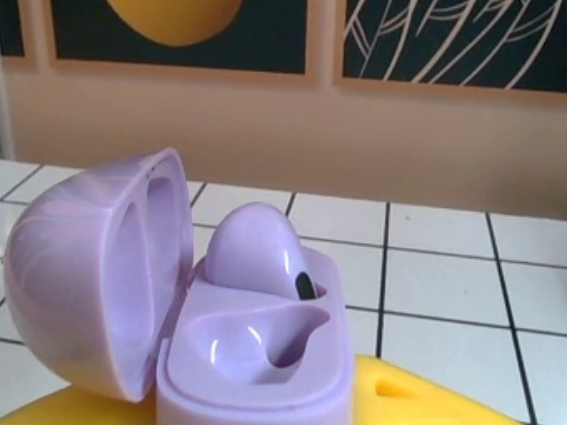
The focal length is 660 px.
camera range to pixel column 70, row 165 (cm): 84.3
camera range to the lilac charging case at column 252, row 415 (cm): 6.0
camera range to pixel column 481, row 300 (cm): 55.6
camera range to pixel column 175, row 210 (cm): 9.1
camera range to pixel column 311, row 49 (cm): 72.2
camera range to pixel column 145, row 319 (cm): 7.0
